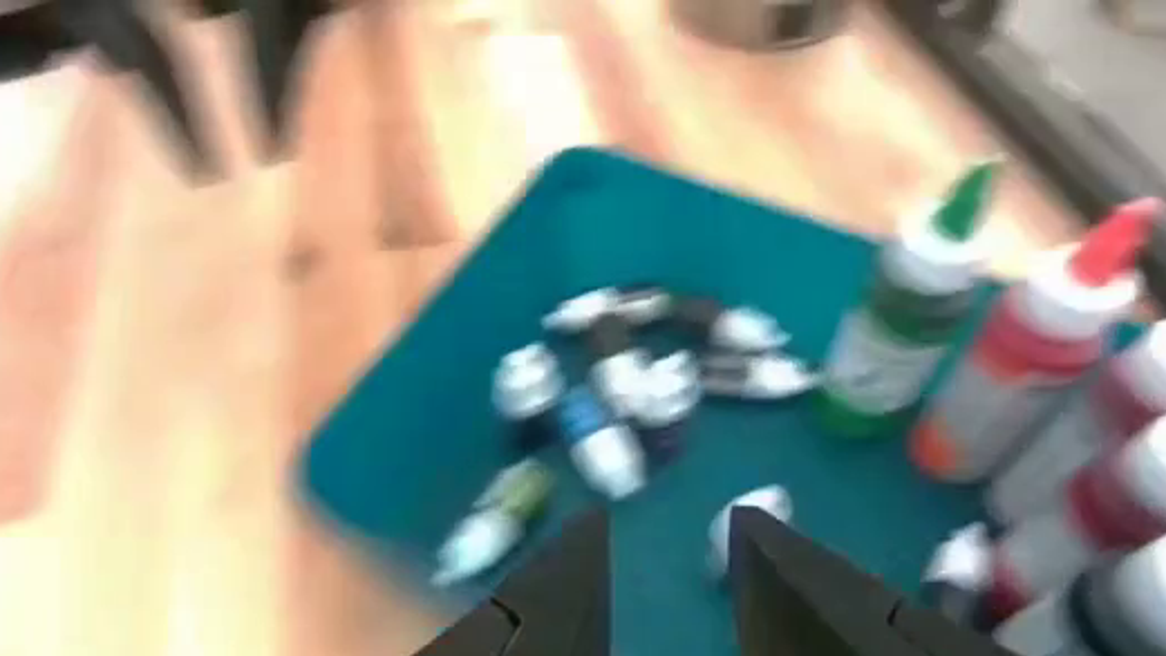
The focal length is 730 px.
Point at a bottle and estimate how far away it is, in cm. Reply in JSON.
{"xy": [1037, 348], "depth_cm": 22.6}
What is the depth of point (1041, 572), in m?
0.226
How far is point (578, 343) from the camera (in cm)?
31.8
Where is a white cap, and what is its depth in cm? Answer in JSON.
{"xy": [605, 455], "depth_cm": 26.8}
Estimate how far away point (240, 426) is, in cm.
29.4
